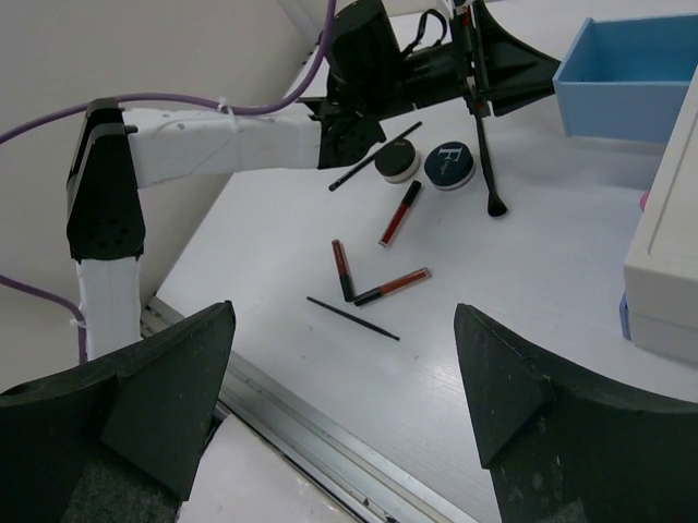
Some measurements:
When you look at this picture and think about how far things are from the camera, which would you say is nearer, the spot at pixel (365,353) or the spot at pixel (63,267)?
spot at pixel (365,353)
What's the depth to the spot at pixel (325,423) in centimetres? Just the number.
50.2
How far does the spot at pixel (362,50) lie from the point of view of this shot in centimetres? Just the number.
41.0
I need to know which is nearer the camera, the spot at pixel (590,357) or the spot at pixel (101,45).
spot at pixel (590,357)
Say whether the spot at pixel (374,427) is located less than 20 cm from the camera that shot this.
no
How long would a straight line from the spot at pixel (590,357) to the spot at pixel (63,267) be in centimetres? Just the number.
80.4
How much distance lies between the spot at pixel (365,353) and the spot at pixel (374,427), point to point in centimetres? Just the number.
8.7
